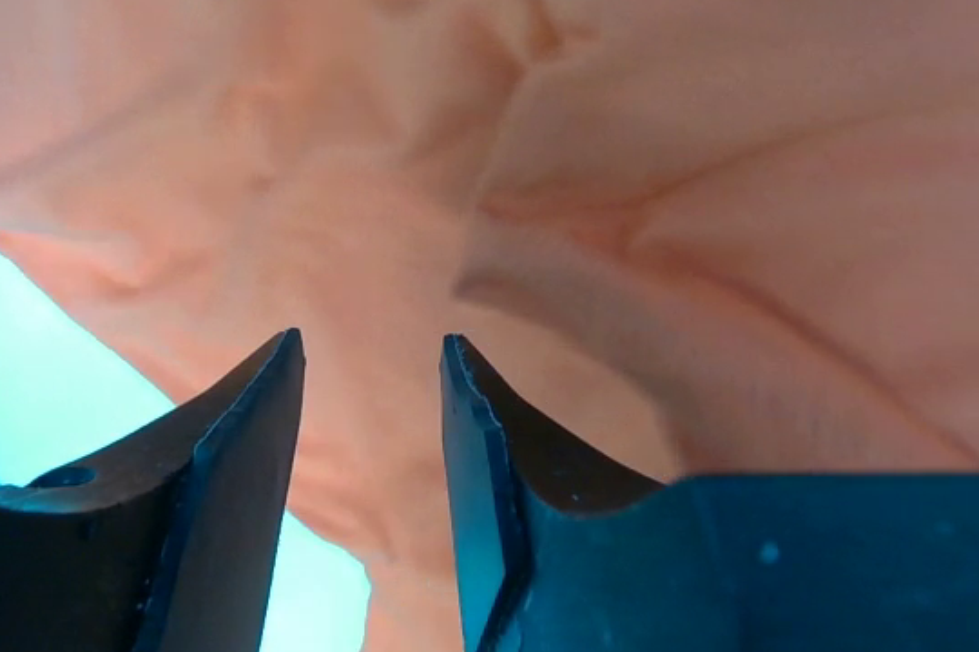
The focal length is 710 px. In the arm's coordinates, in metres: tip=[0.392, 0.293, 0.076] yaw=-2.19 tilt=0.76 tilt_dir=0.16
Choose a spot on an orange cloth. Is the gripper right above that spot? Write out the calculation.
Orange cloth: pixel (644, 136)
Spot straight below the gripper: (474, 281)
Offset right in the image ≈ 0.039 m
Offset up in the image ≈ 0.042 m
Image right, in the arm's axes = (cos(yaw), sin(yaw)) = (cos(-2.19), sin(-2.19)) = (-0.580, -0.814)
Image up, in the arm's axes = (-sin(yaw), cos(yaw)) = (0.814, -0.580)
Move = offset right × image right + offset up × image up = 0.039 × (-0.580, -0.814) + 0.042 × (0.814, -0.580) = (0.012, -0.056) m
Goal = tip + move = (0.392, 0.293) + (0.012, -0.056) = (0.404, 0.237) m
Distance to move = √(0.012² + (-0.056)²) = 0.057 m
Lined up (within 0.02 m)? 0.057 ≥ 0.02, so no
